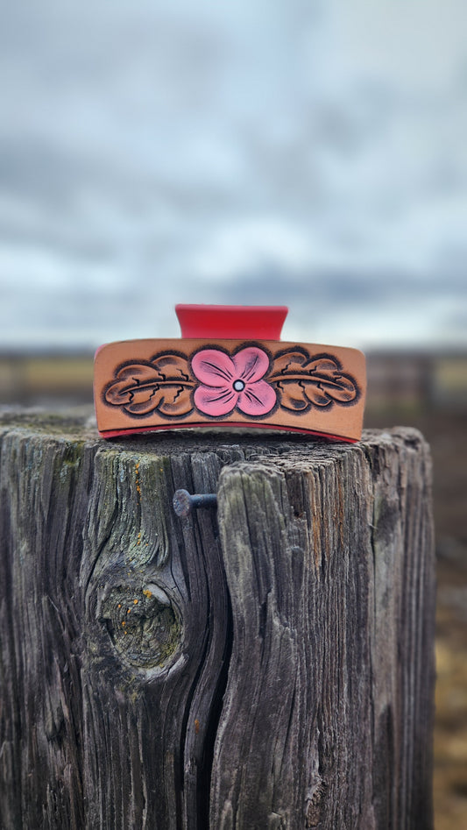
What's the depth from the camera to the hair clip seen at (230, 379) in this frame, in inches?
10.7in.

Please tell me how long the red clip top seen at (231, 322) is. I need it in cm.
4.0cm.

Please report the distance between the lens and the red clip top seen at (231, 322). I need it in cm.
27.4cm.

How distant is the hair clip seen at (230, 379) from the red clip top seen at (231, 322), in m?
0.022m.

